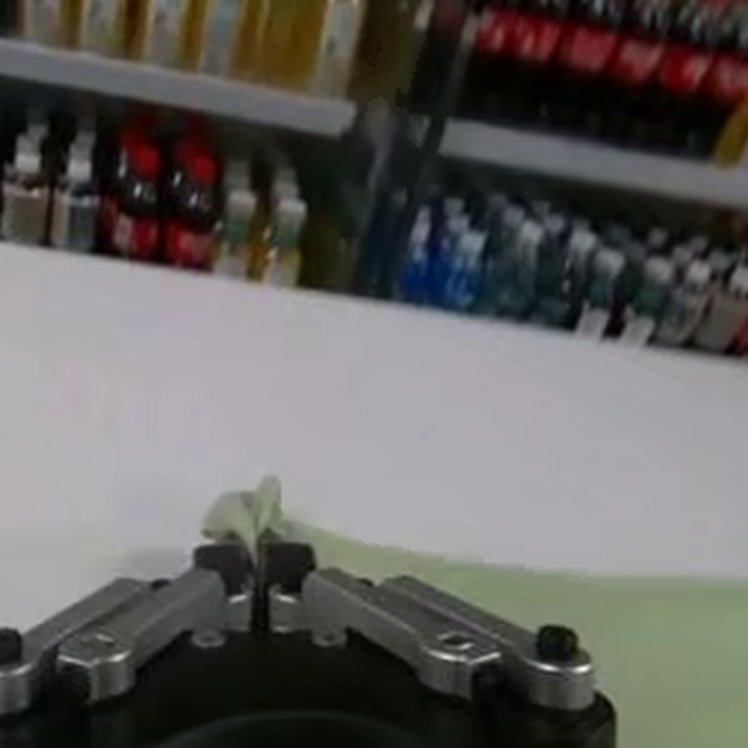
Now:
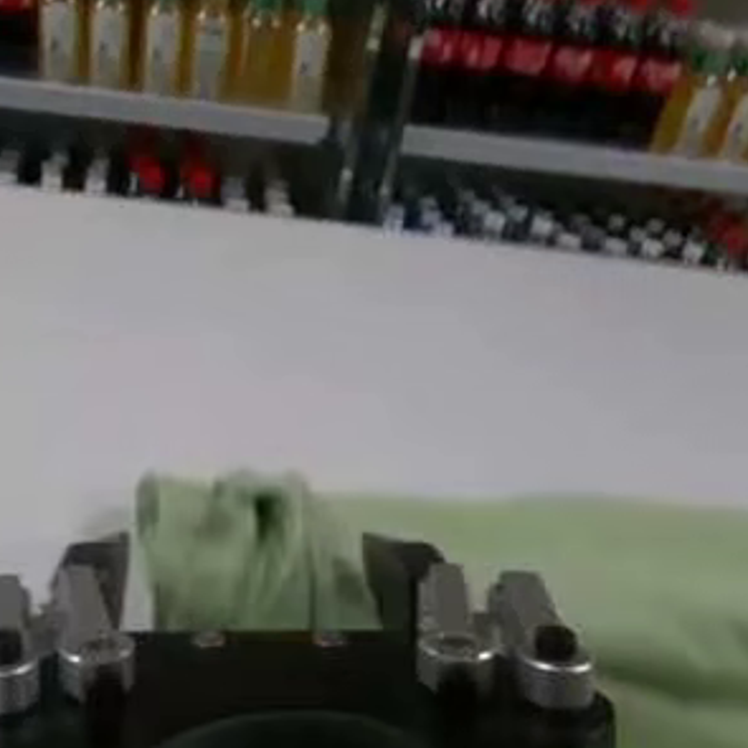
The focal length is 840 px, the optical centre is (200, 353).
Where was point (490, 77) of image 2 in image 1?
[545, 70]
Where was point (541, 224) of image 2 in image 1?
[580, 238]
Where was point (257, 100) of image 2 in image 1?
[274, 79]
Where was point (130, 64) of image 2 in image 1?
[127, 26]
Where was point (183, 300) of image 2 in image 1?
[244, 485]
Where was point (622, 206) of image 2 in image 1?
[663, 217]
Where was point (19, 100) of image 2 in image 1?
out of view
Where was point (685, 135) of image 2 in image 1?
out of view
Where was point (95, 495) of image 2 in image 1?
out of view
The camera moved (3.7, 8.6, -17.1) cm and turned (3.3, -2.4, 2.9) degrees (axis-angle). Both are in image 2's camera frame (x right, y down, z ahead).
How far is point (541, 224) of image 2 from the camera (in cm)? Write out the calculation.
Match in image 1: (580, 238)
Lens distortion: small
With the camera's turn undone = (580, 238) rotated by (-3.3, 2.4, -2.9) degrees = (615, 265)
Parallax in x = 615 - 541 = 74 px
Pixels from centre = 615 - 200 = 415 px
Depth = (focal length * move right - pixels from centre * move ahead) / parallax = (840 * 3.7 - 415 * (-17.1)) / 74 = (3108 - (-7096.5)) / 74 = 10204.5 / 74 = 137.9 cm
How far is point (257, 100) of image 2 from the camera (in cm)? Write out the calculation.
Match in image 1: (274, 79)
Lens distortion: small
With the camera's turn undone = (274, 79) rotated by (-3.3, 2.4, -2.9) degrees = (295, 126)
Parallax in x = 295 - 257 = 38 px
Pixels from centre = 295 - 200 = 95 px
Depth = (focal length * move right - pixels from centre * move ahead) / parallax = (840 * 3.7 - 95 * (-17.1)) / 38 = (3108 - (-1624.5)) / 38 = 4732.5 / 38 = 124.5 cm
